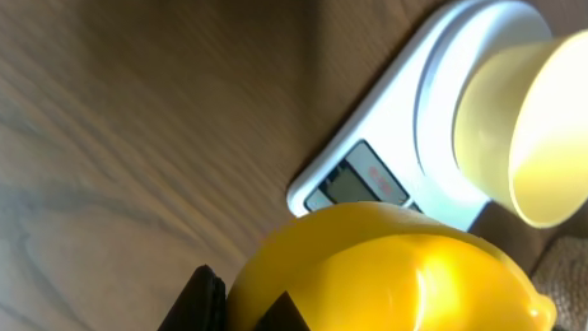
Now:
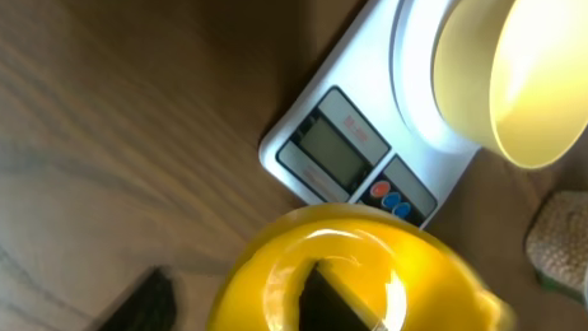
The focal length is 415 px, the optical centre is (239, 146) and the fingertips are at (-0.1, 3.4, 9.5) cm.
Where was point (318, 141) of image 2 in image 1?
[344, 190]
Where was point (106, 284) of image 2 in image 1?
[140, 319]
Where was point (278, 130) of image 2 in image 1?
[306, 178]
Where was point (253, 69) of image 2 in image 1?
[283, 121]
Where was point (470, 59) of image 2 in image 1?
[489, 120]
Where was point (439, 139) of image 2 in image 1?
[455, 190]
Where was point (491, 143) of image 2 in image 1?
[505, 199]
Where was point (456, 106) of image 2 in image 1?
[473, 161]
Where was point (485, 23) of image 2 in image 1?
[505, 89]
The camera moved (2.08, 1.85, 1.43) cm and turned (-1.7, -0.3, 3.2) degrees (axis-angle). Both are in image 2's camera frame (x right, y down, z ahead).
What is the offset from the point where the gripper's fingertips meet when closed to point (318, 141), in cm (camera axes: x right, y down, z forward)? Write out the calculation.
Match in image 1: (344, 190)
Lens distortion: small
With the camera's turn undone = (344, 190) rotated by (1.7, 0.3, -3.2) degrees = (348, 172)
Parallax in y = 172 - 141 = 31 px
Pixels from centre = 172 - 146 = 26 px
Depth = (focal length · move down - pixels from centre · move ahead) / parallax = (415 · 1.85 - 26 · 1.43) / 31 = (767.75 - 37.18) / 31 = 730.57 / 31 = 23.6 cm
Right of the camera = (x - centre x) · depth / focal length = (318 - 239) · 23.6 / 415 = 4.5 cm
Down from the camera = (y - centre y) · depth / focal length = (141 - 146) · 23.6 / 415 = -0.3 cm
From the fingertips = (right, down, depth) - fingertips = (4.5, -0.3, 23.6) - (-0.1, 3.4, 9.5) = (4.6, -3.7, 14.1) cm
Between the fingers? no
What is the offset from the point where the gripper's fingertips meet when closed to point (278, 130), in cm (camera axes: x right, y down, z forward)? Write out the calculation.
Match in image 1: (306, 178)
Lens distortion: small
With the camera's turn undone = (306, 178) rotated by (1.7, 0.3, -3.2) degrees = (309, 162)
Parallax in y = 162 - 130 = 32 px
Pixels from centre = 162 - 146 = 16 px
Depth = (focal length · move down - pixels from centre · move ahead) / parallax = (415 · 1.85 - 16 · 1.43) / 32 = (767.75 - 22.88) / 32 = 744.87 / 32 = 23.3 cm
Right of the camera = (x - centre x) · depth / focal length = (278 - 239) · 23.3 / 415 = 2.2 cm
Down from the camera = (y - centre y) · depth / focal length = (130 - 146) · 23.3 / 415 = -0.9 cm
From the fingertips = (right, down, depth) - fingertips = (2.2, -0.9, 23.3) - (-0.1, 3.4, 9.5) = (2.3, -4.3, 13.8) cm
Between the fingers? no
